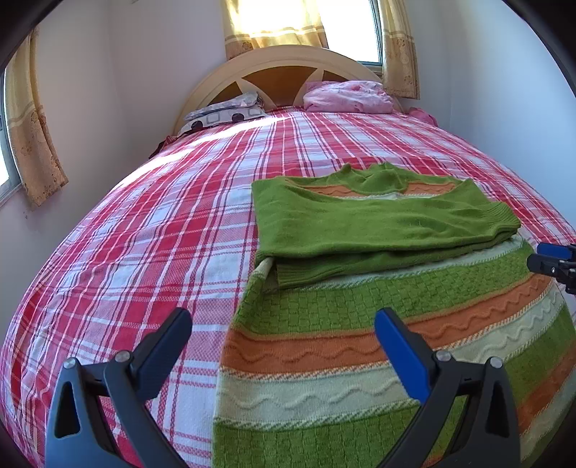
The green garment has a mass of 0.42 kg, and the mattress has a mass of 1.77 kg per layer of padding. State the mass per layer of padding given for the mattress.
The mattress has a mass of 1.77 kg per layer of padding.
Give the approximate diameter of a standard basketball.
About 24 cm
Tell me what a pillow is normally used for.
A pillow is normally used to support the head while resting or sleeping.
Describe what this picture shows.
A bed with a red and white striped cover has a green long-sleeved garment and a green, brown and cream striped knitted textile laid on it, with dark gripper fingers with blue pads in the foreground.
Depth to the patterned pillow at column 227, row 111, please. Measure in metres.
1.106 m
